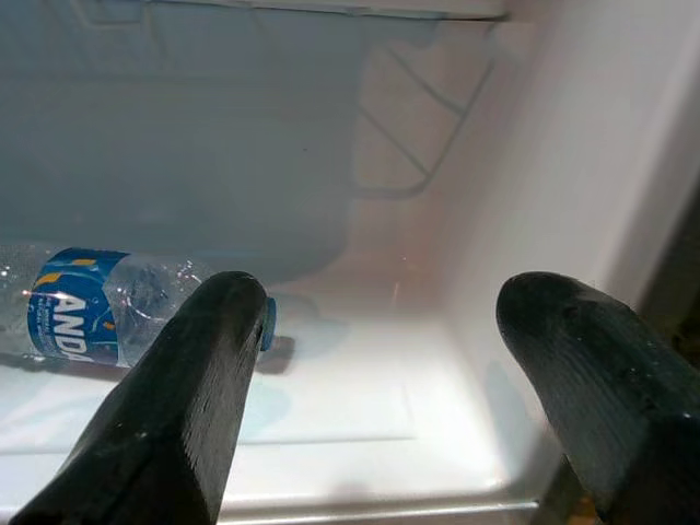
How distant is the fridge floor seen at x=362, y=426 from the spot at pixel x=225, y=461? (Unit: centimeters)
Answer:
About 15.2 cm.
What's the distance from my viewpoint to the fridge floor seen at x=362, y=426? (Unit: centimeters)
Answer:
Somewhere near 21.8 cm.
Checking: how far is the spot at pixel x=675, y=269 from my camera right now? (Unit: centimeters)
Answer:
About 12.0 cm from the camera.
